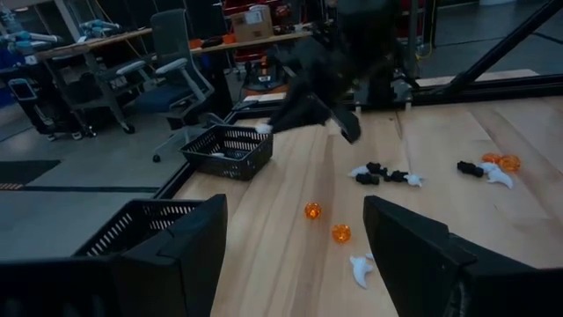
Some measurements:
camera range to the spot at pixel (202, 277) (meters) = 0.08
the spot at pixel (98, 62) depth (meters) = 3.37
lens-to-spot at pixel (313, 160) distance (meters) = 0.51
depth at the spot at pixel (229, 43) (meters) = 2.73
